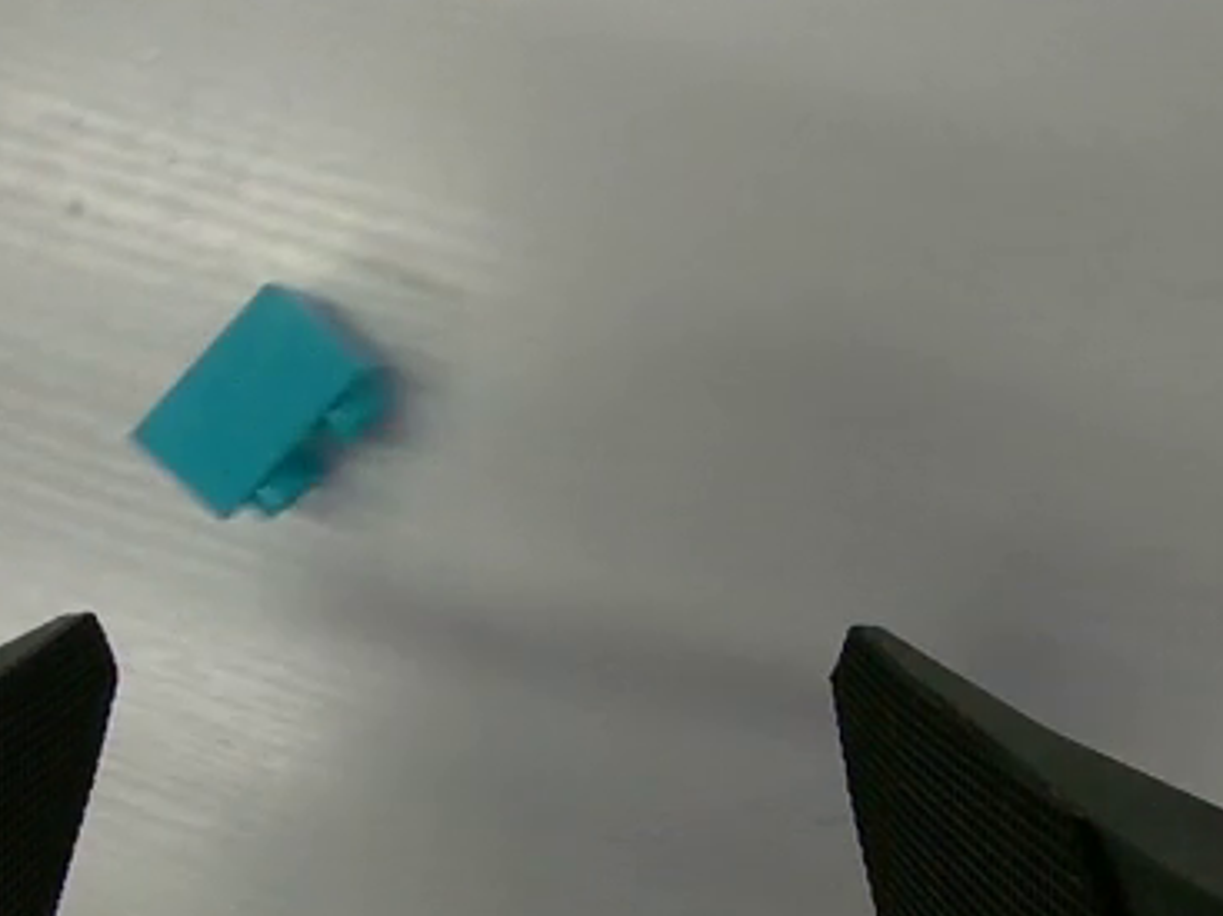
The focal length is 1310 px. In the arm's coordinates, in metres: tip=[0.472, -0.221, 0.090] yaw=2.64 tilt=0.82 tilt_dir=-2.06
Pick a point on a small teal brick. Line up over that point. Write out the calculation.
Small teal brick: pixel (264, 408)
Going straight down, the gripper lands at: (491, 570)
Offset right in the picture ≈ -0.032 m
Offset up in the picture ≈ 0.027 m
Picture right, in the arm's axes = (cos(yaw), sin(yaw)) = (cos(2.64), sin(2.64)) = (-0.877, 0.481)
Picture up, in the arm's axes = (-sin(yaw), cos(yaw)) = (-0.481, -0.877)
Move = offset right · picture right + offset up · picture up = -0.032 · (-0.877, 0.481) + 0.027 · (-0.481, -0.877) = (0.015, -0.039) m
Target = tip + move = (0.472, -0.221) + (0.015, -0.039) = (0.487, -0.260) m
Distance to move = √(0.015² + (-0.039)²) = 0.042 m
Already lined up (within 0.02 m)? 0.042 ≥ 0.02, so no
